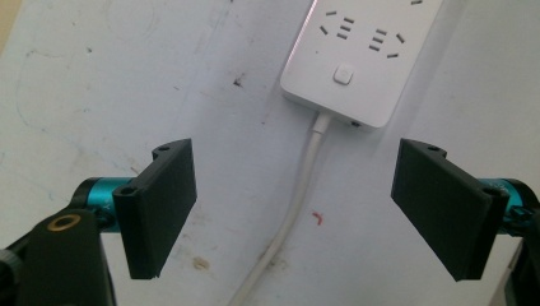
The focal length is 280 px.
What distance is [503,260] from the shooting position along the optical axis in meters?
0.212

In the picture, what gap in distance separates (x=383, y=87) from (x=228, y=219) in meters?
0.165

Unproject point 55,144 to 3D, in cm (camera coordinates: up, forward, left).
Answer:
(0.8, 27.0, 21.1)

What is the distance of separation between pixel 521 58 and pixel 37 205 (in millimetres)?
449

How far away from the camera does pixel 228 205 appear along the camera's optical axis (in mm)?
243

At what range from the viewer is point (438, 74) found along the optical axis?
0.734 ft

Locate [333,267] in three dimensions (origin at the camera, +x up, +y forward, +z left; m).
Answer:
(-0.094, 0.229, -0.052)

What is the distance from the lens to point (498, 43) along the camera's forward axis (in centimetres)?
21.9

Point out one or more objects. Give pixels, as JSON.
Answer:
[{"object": "cable", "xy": [299, 191]}]

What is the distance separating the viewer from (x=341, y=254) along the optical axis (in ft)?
0.748

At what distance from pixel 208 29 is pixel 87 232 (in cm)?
23.2

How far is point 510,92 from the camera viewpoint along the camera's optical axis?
0.711ft

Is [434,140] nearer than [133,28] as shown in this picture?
Yes

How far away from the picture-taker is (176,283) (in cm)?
24.7

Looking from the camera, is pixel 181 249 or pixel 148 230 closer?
pixel 148 230

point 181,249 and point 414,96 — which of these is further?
point 181,249

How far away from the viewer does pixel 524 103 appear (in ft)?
0.705

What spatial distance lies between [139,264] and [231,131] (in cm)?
17.6
